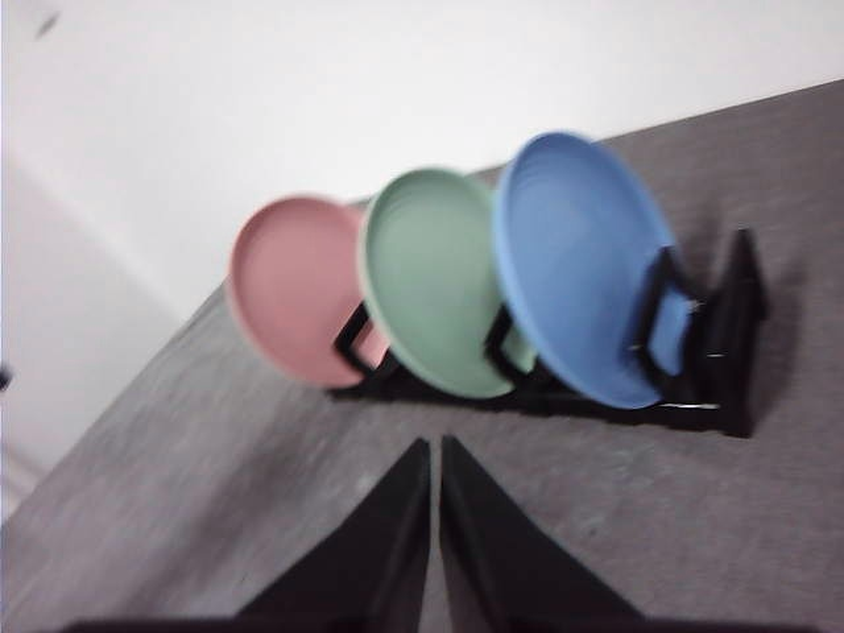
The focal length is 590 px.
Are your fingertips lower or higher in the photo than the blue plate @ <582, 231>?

Lower.

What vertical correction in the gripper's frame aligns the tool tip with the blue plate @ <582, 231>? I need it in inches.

Down: 1.1 in.

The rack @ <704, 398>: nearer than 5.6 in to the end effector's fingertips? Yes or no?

No.

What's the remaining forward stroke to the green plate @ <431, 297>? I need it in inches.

Around 13.7 in.

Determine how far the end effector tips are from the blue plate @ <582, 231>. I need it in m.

Around 0.343 m.

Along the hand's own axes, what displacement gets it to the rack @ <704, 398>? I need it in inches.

Right: 7.0 in, down: 4.7 in, forward: 9.4 in.

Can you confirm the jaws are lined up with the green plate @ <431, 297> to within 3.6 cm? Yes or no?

No.

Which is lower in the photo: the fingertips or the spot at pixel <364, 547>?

The spot at pixel <364, 547>.

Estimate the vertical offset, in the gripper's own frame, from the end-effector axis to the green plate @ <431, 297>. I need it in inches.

Down: 3.5 in.

